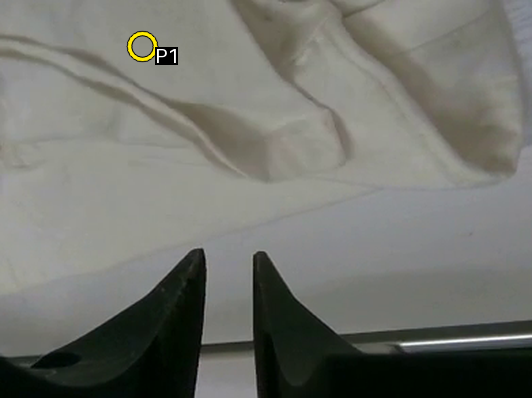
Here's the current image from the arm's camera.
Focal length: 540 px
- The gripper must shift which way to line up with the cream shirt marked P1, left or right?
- Left.
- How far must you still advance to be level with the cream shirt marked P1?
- 4.7 inches.
